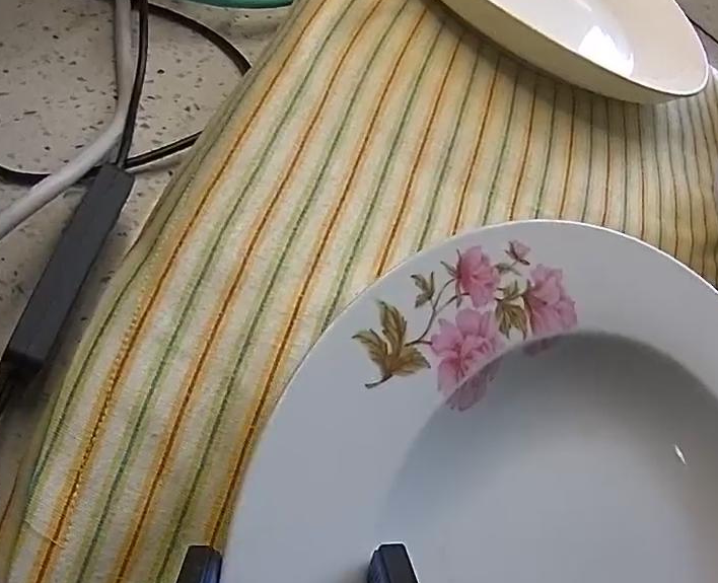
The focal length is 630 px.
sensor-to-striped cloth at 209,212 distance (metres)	0.16
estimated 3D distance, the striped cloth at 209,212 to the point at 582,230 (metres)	0.10
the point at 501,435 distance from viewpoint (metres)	0.15
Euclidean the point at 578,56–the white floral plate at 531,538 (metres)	0.17
